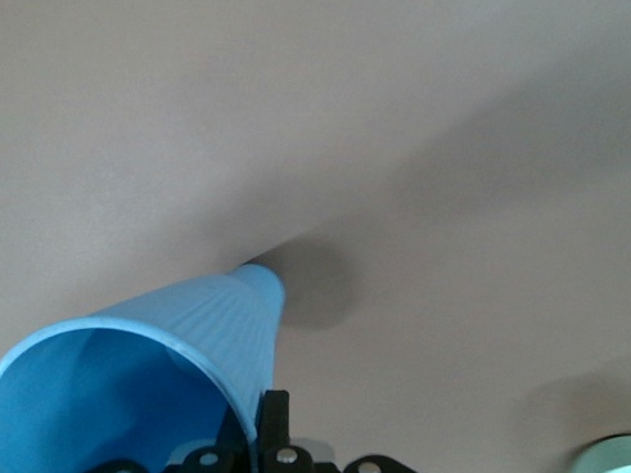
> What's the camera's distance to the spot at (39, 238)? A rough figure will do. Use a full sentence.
The image puts the spot at (39, 238) at a depth of 46 centimeters.
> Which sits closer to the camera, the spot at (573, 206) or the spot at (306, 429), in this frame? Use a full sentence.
Of the spot at (573, 206) and the spot at (306, 429), the camera is closer to the spot at (573, 206).
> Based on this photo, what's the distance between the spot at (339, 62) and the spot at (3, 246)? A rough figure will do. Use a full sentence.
distance from the spot at (339, 62) to the spot at (3, 246) is roughly 37 centimeters
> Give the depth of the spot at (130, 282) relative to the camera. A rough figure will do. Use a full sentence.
The distance between the lens and the spot at (130, 282) is 46 centimeters.
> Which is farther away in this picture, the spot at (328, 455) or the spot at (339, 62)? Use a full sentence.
Ranking the spot at (328, 455) and the spot at (339, 62) by depth, the farther comes out as the spot at (328, 455).
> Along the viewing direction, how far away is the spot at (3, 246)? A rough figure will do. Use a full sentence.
From where the picture was taken, the spot at (3, 246) is about 47 centimeters away.
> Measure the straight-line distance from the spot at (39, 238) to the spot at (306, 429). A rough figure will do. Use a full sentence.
Between the spot at (39, 238) and the spot at (306, 429), the distance is 32 centimeters.
